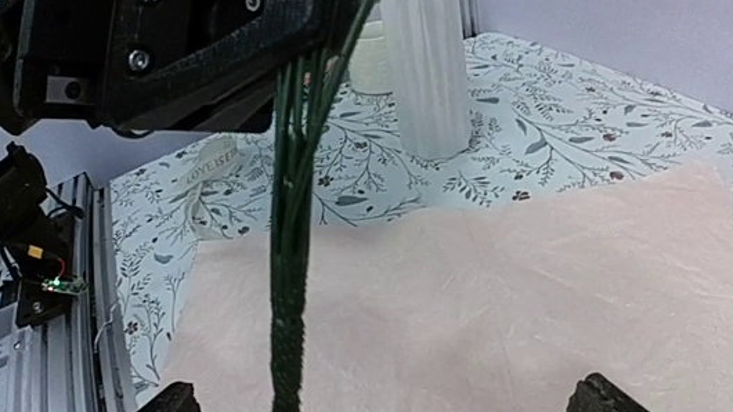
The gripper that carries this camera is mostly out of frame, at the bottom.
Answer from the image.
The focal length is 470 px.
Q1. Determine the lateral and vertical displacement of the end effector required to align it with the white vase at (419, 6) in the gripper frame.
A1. Right 4 centimeters, then up 5 centimeters.

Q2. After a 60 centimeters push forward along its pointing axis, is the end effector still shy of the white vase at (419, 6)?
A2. No.

